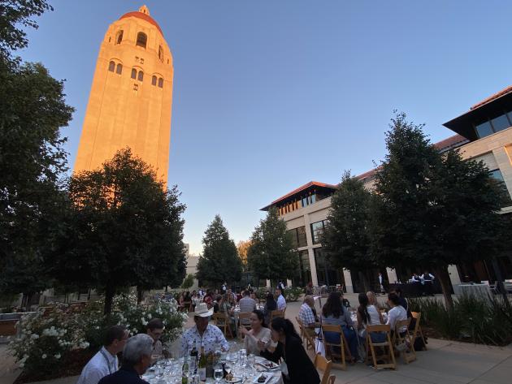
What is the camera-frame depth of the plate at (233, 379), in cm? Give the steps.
Edge pixels: (224, 380), (242, 380)
Actual span parallel to the image plane ≈ 22.9 cm
Apparent span = 242 - 224 = 18 px
Focal length ≈ 250 px
Distance from the camera = focal length × actual span / apparent span = 250 × 22.9 / 18 = 318.1 cm
